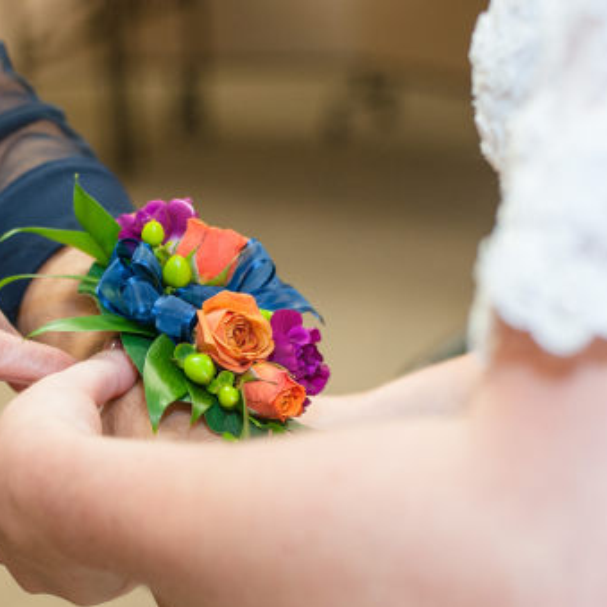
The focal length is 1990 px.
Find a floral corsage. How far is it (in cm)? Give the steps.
Location: (196, 314)
Edge pixels: (74, 210), (307, 403)
Size in pixels = √((307 − 74)² + (403 − 210)²) = 303 px
True size ≈ 11.5 cm
Depth = focal length × true size / size in pixels = 1990 × 11.5 / 303 = 75.5 cm
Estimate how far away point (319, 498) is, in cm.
52.9
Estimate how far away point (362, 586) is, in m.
0.525
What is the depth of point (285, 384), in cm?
74.0
